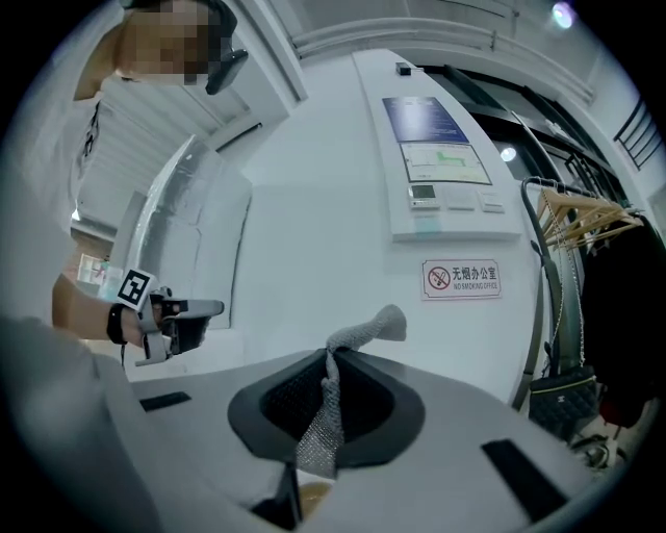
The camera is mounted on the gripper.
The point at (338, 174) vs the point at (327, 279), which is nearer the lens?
The point at (327, 279)
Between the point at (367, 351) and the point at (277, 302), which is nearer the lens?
The point at (367, 351)
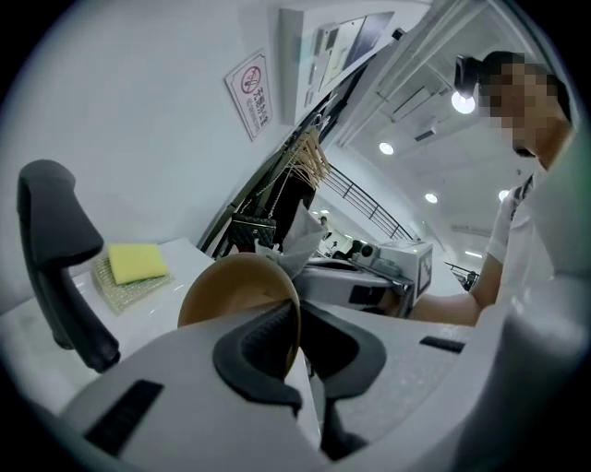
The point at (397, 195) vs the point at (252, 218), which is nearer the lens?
The point at (252, 218)
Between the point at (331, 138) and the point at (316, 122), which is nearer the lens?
The point at (316, 122)
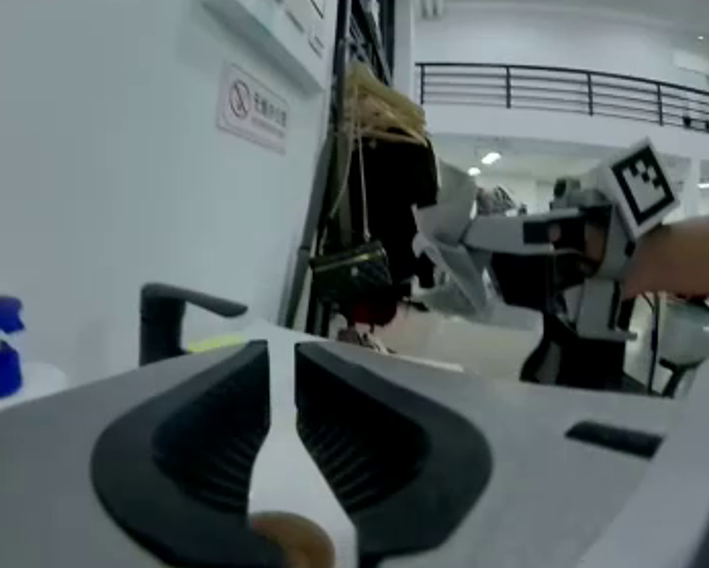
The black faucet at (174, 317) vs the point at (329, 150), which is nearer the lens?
The black faucet at (174, 317)
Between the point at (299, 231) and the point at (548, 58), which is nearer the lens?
The point at (299, 231)
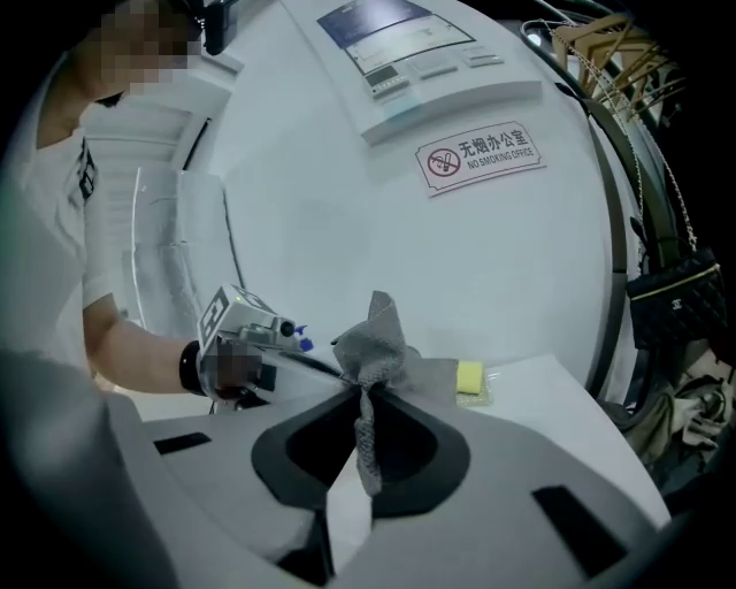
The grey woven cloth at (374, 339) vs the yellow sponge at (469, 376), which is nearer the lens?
The grey woven cloth
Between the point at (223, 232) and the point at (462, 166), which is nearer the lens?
The point at (462, 166)
